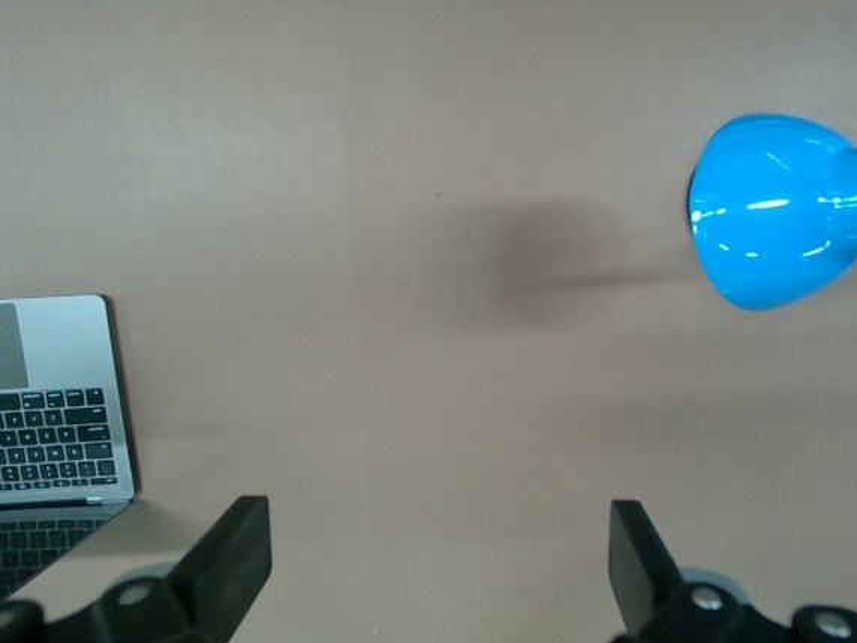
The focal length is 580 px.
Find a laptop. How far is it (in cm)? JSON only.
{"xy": [68, 469], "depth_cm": 57.6}
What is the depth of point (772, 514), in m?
0.608
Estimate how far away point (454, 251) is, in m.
0.562
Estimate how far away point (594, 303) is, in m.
0.572
